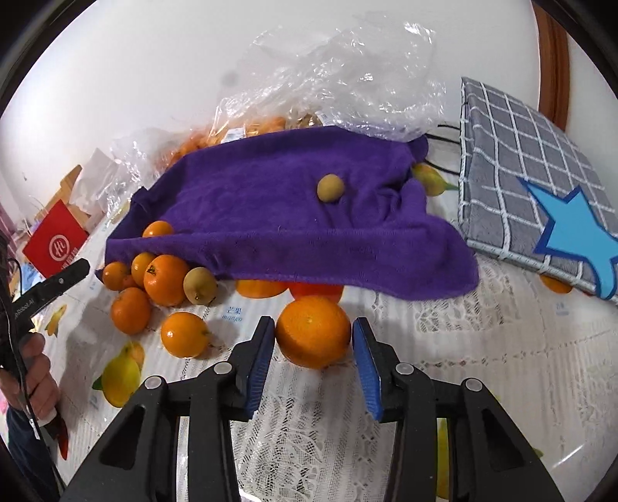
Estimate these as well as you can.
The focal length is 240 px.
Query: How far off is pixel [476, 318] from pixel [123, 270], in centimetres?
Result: My estimate is 31.1 centimeters.
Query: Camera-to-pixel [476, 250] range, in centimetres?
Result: 14.2 centimeters, roughly.
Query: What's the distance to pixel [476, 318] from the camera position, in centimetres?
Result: I'd say 12.1 centimeters.
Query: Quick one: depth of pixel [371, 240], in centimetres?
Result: About 13.3 centimeters.
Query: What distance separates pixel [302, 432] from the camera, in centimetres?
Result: The depth is 10.1 centimeters.
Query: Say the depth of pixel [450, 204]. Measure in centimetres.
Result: 19.2 centimeters.
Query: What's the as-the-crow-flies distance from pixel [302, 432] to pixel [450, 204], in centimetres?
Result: Roughly 21.7 centimeters in a straight line.
